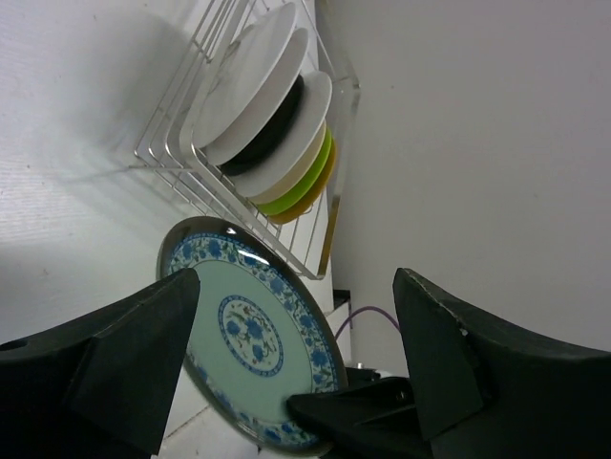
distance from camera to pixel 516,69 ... 0.634 m.
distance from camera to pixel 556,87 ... 0.608 m.
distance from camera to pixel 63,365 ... 0.068 m.
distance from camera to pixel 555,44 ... 0.604 m.
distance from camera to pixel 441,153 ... 0.706 m.
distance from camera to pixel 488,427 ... 0.072 m.
